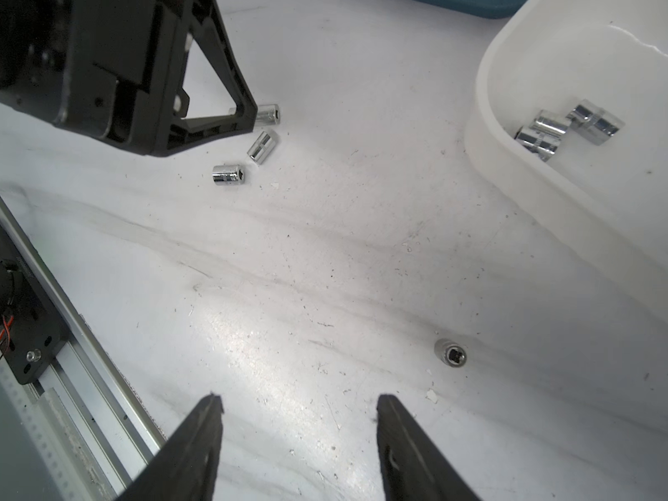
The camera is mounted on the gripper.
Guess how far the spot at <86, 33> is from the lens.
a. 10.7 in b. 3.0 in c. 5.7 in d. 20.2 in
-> b
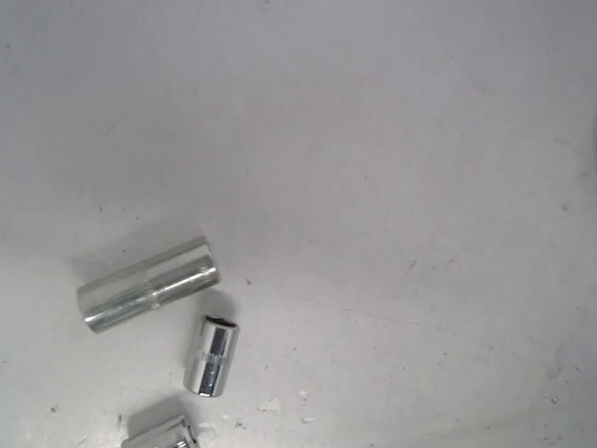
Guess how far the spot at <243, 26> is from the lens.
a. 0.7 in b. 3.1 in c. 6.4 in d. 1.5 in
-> c
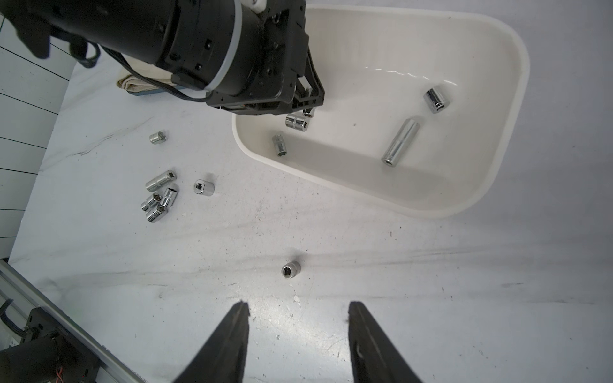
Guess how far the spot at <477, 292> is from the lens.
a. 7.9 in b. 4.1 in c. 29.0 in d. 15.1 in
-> a
